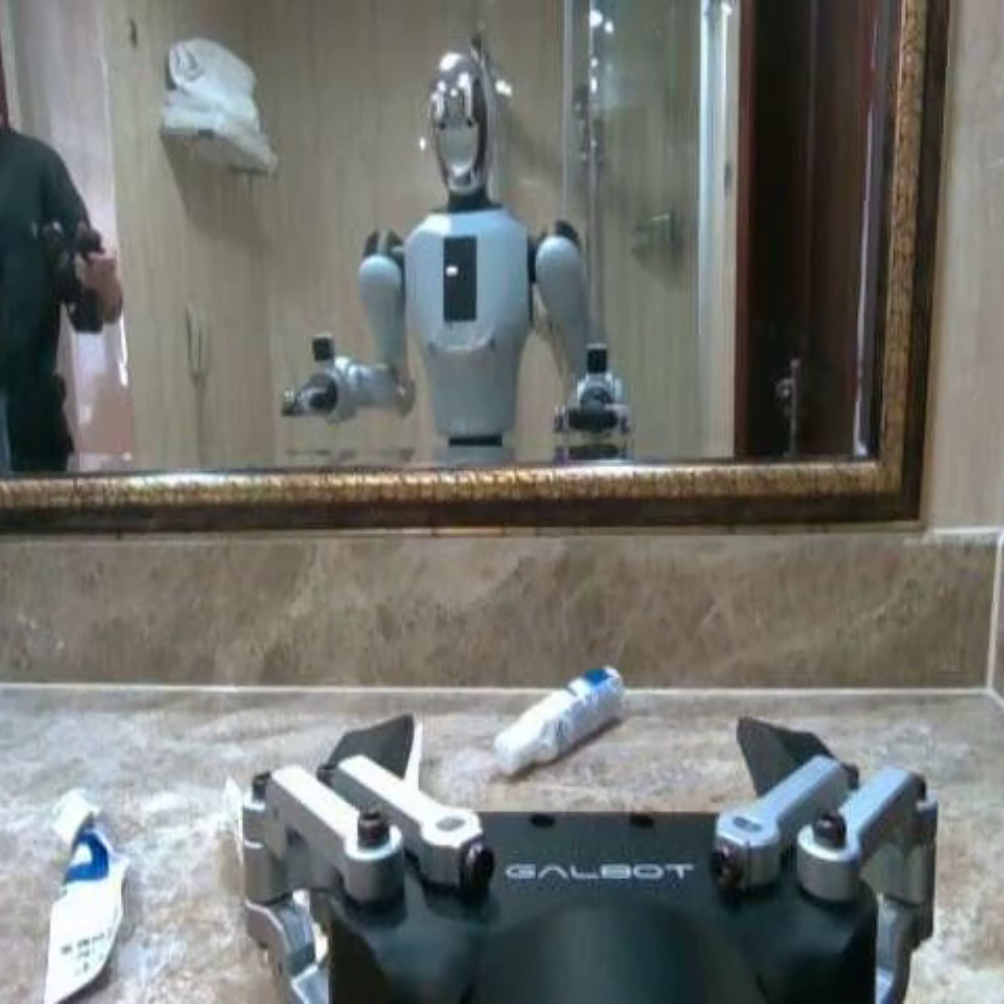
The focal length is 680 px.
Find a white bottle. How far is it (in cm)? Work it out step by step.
Pixel: (574, 712)
Endpoints: (499, 762), (621, 682)
Size in pixels = √((621 - 499)² + (762 - 682)²) = 146 px
Actual size ≈ 13.5 cm
Distance from the camera = focal length · actual size / size in pixels = 680 · 13.5 / 146 = 62.9 cm
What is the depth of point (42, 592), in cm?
74.3
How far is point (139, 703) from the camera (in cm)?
71.1
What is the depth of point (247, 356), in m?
2.771
